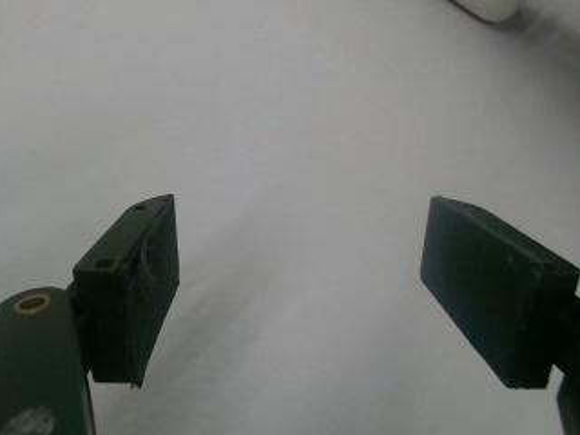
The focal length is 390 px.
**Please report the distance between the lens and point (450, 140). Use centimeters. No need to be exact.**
I'd say 24 cm.

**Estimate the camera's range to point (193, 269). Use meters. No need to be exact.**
I'd estimate 0.15 m.

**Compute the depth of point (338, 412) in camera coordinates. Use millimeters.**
Around 143 mm.

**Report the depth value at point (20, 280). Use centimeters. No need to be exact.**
The depth is 13 cm.

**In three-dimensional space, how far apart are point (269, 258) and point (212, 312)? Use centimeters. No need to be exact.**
About 3 cm apart.

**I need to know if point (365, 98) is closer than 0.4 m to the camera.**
Yes.

